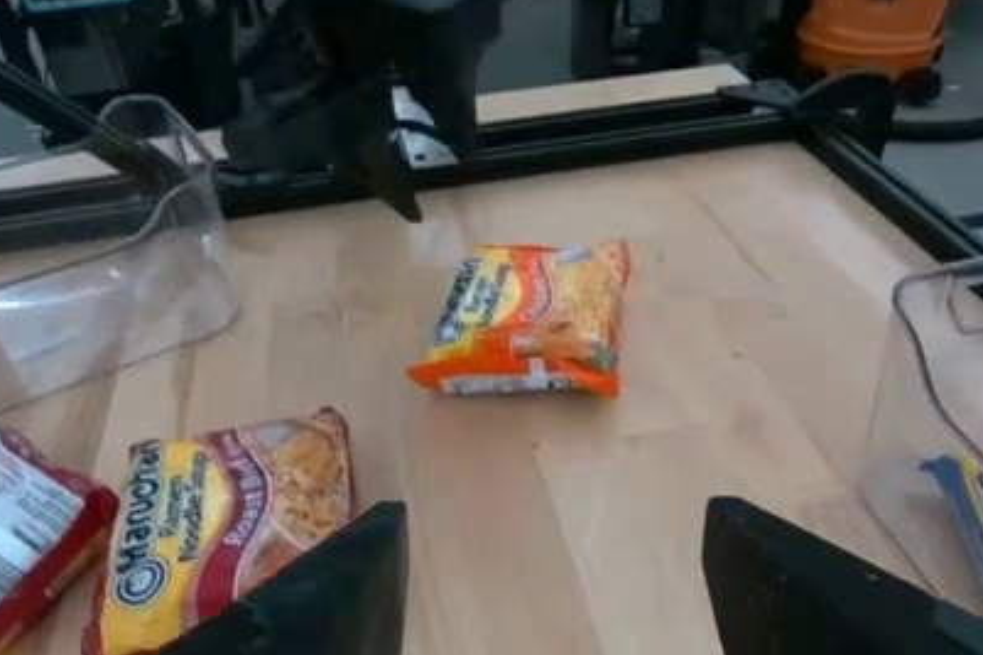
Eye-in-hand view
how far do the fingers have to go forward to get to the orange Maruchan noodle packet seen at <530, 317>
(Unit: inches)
13.1
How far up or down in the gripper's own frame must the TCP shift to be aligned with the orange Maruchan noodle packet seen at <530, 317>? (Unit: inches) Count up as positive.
-2.4
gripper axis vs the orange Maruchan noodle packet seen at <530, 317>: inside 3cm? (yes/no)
no
